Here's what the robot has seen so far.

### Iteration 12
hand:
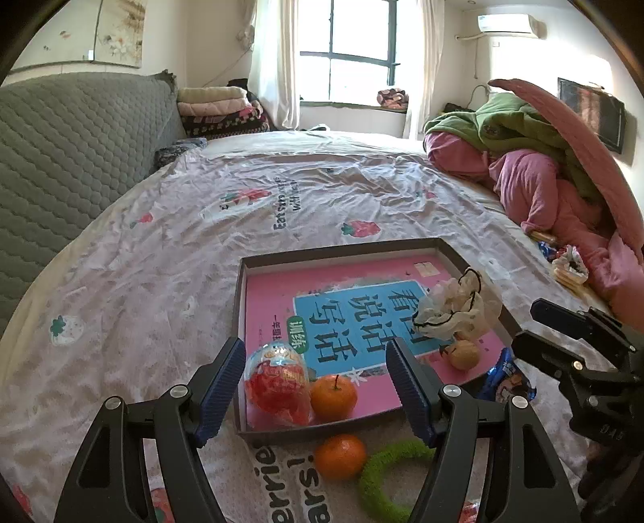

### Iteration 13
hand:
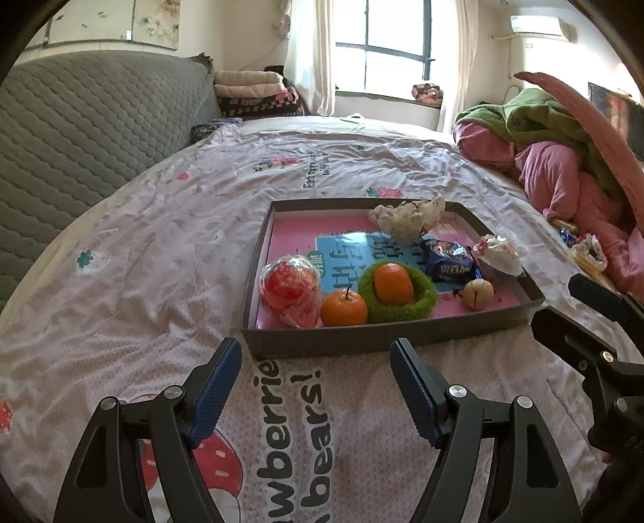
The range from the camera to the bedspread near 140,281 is 24.7 cm.
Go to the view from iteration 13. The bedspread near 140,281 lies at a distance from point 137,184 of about 47.6 cm.
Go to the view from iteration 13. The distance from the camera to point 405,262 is 27.9 cm.
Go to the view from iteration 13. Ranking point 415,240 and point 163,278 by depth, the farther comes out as point 415,240.
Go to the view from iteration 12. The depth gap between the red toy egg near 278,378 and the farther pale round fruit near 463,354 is 3.7 cm.
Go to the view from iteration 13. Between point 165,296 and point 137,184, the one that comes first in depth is point 165,296.
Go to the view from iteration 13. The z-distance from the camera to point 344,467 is 12.4 cm.
